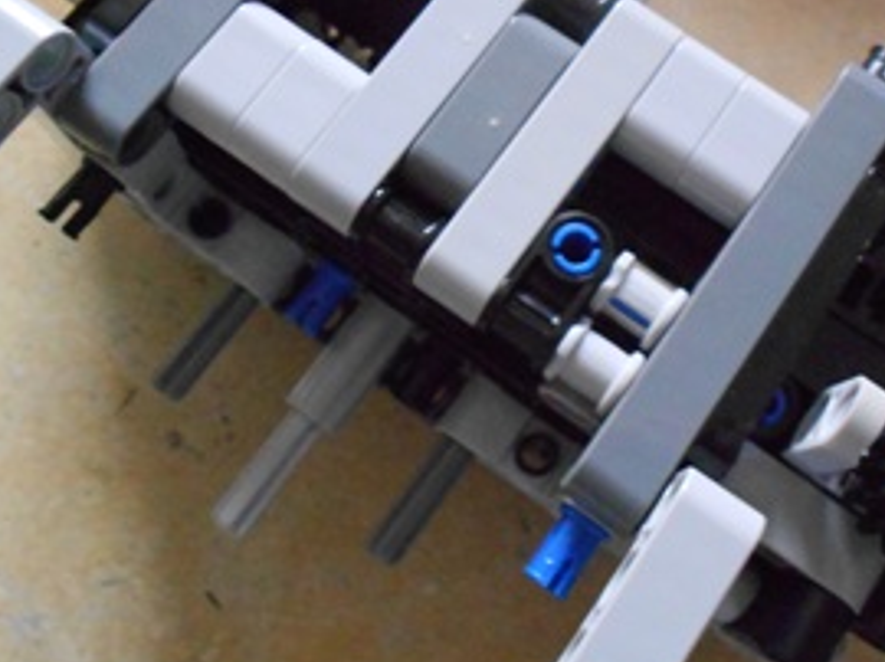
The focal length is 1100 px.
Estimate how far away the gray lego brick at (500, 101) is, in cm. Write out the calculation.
Edges: (549, 26), (419, 198)
Actual size ≈ 2.3 cm
Size in pixels = √((549 - 419)² + (198 - 26)²) = 216 px
Distance = focal length · actual size / size in pixels = 1100 · 2.3 / 216 = 11.7 cm
